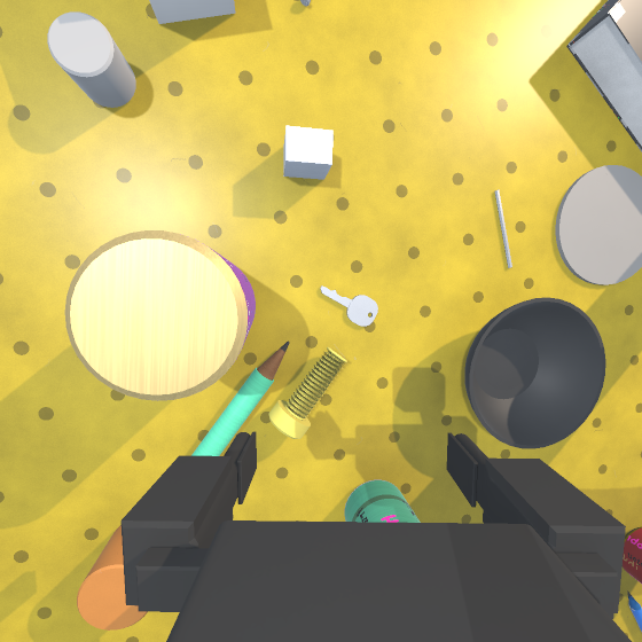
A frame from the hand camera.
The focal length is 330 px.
What's the depth of the bowl @ 535,373 in this frame?
Roughly 11.6 inches.
Give me the depth of the block @ 307,153.
The camera is 8.5 inches from the block @ 307,153.
How far is the can @ 158,314 from where the picture was taken?
Somewhere near 5.4 inches.
Range to point 597,85?
Depth: 11.0 inches.
How long would a straight line from the can @ 158,314 to the bolt @ 306,397 be?
Around 5.2 inches.
Depth estimate for point 594,60, please.
Its depth is about 10.5 inches.
